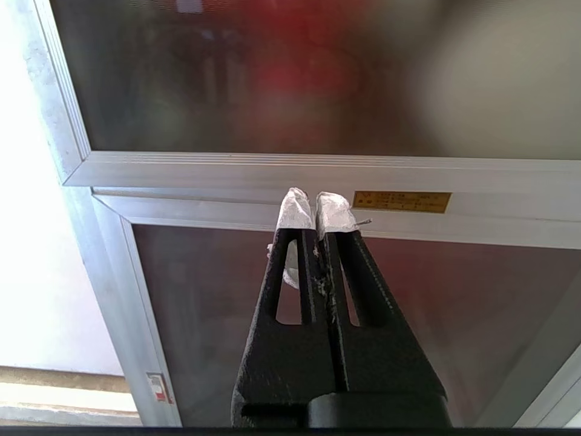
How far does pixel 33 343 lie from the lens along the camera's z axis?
36.18 inches

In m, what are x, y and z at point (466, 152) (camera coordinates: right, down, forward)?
(0.156, -0.059, 0.350)

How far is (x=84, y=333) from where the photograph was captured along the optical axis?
2.886 feet

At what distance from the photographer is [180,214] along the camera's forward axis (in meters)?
0.38

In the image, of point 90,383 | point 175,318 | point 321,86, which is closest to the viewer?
point 321,86

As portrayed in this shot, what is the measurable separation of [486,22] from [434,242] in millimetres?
196

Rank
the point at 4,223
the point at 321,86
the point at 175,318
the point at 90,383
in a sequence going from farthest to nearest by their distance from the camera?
the point at 90,383 → the point at 4,223 → the point at 175,318 → the point at 321,86

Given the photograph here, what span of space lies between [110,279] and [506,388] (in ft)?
1.80

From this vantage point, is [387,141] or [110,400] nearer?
[387,141]

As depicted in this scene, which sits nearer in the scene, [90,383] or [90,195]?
[90,195]

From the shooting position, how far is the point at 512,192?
0.35m

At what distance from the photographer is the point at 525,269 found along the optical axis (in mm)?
408

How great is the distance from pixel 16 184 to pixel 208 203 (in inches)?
18.22

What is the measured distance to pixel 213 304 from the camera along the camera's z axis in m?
0.47

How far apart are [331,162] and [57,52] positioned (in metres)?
0.25

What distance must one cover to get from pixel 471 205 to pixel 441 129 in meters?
0.07

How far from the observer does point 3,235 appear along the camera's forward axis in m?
0.70

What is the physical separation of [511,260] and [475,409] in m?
0.31

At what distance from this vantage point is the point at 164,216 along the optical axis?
15.17 inches

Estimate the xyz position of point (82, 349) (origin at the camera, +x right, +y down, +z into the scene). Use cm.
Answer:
(-50.6, 31.8, 91.9)

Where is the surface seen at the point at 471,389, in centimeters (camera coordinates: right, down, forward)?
(25.4, 24.3, 55.1)

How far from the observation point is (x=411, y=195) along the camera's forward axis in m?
0.35
